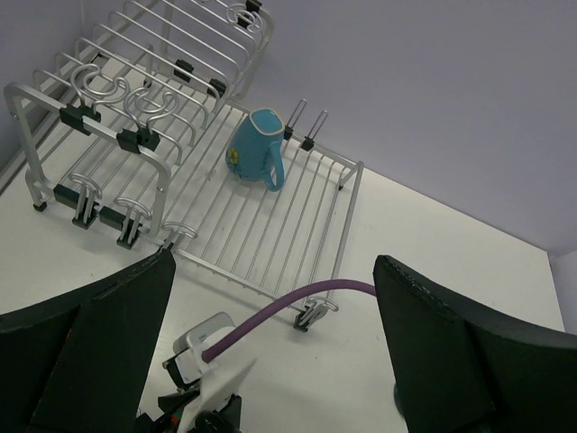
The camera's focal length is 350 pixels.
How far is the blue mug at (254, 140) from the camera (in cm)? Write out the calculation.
Actual size ≈ 11.2 cm
Edges: (254, 180), (255, 110)
Size in the image = √((255 − 254)² + (180 − 110)²) = 70 px
Distance from the camera = focal length × actual size ÷ size in the image = 350 × 11.2 ÷ 70 = 56.0 cm
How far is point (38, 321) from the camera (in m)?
0.08
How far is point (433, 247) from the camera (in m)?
0.75
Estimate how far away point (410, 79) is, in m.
0.57
